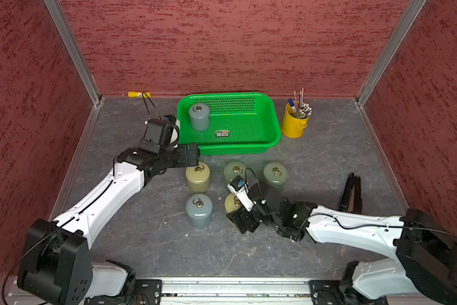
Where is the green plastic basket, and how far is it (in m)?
(241, 123), 1.144 m
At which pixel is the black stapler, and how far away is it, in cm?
(352, 202), 91.5 cm
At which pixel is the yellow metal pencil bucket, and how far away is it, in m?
(293, 126), 1.048 m
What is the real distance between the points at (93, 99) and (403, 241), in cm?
120.7
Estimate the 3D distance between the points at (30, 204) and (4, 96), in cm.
33.3
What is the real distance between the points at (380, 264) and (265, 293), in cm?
32.7
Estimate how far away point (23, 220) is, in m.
0.80
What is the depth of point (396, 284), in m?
0.54
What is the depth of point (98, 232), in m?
0.48
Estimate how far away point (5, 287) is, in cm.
40.0
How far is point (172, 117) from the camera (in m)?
0.78
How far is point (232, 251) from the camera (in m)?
0.83
